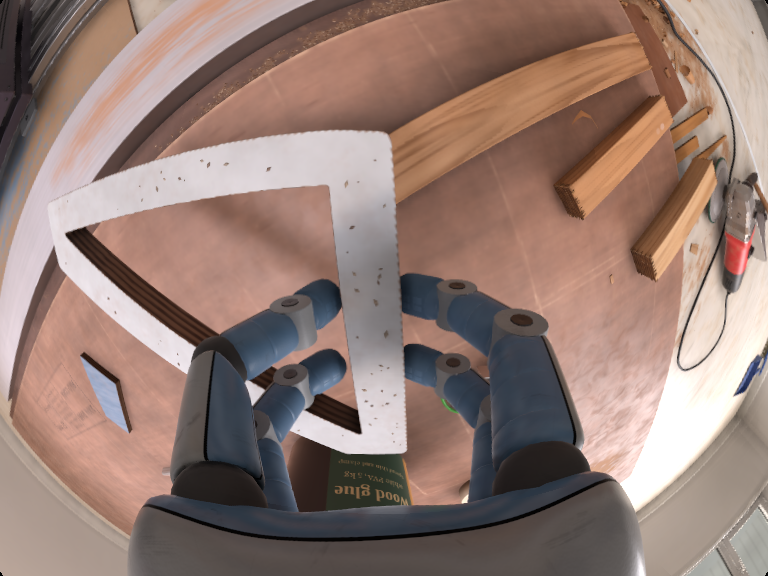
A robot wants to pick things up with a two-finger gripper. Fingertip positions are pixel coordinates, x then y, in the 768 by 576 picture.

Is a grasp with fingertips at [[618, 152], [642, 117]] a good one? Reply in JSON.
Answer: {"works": false, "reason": "too_narrow"}

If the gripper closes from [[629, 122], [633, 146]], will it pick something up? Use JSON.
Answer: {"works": false, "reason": "too_narrow"}

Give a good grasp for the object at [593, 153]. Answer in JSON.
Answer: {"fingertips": [[622, 102], [638, 165]]}

